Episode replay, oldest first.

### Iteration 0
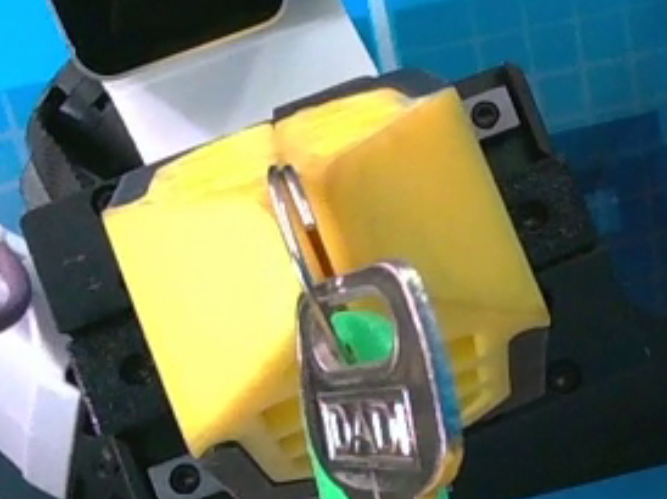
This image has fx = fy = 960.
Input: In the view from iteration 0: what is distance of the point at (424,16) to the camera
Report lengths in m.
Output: Around 0.678m.

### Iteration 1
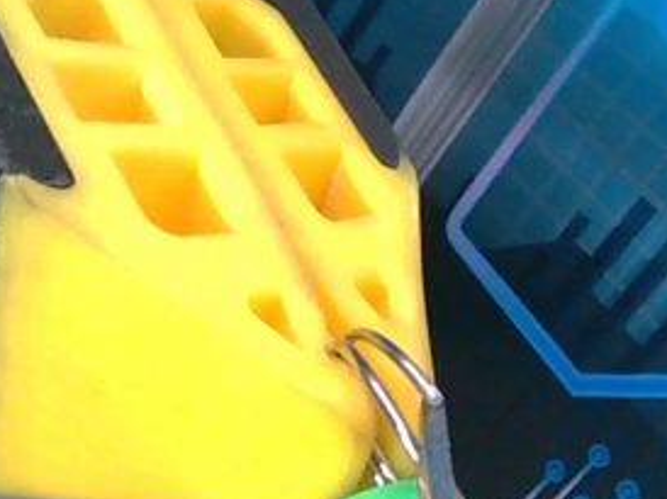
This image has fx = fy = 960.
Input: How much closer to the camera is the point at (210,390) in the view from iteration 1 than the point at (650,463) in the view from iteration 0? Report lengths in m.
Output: 0.706m.
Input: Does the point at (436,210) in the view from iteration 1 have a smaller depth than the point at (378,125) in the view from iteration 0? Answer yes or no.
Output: No.

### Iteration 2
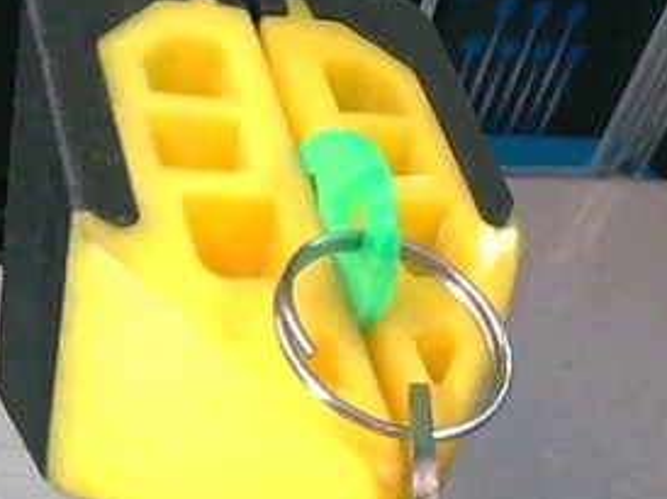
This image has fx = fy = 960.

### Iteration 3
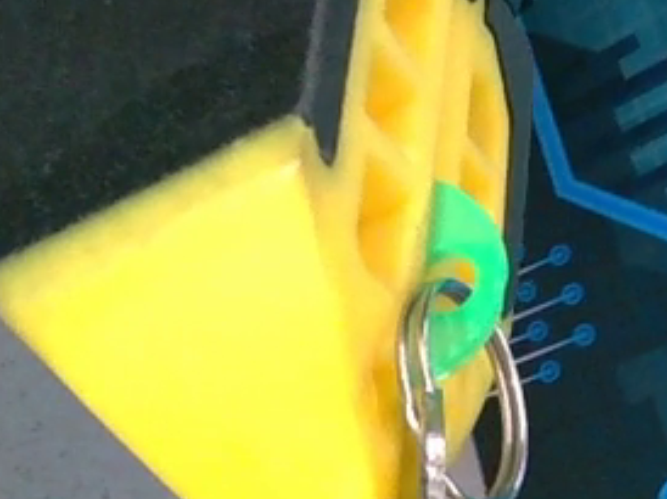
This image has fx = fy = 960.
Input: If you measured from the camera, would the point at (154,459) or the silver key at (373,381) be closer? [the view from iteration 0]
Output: The silver key at (373,381).
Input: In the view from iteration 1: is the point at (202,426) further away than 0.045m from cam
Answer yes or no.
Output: Yes.
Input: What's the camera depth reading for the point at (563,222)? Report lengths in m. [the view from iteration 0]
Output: Around 0.180m.
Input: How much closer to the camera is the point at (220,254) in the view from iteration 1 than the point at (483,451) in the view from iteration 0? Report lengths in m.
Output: 0.692m.
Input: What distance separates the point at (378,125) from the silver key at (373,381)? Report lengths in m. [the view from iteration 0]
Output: Around 0.038m.
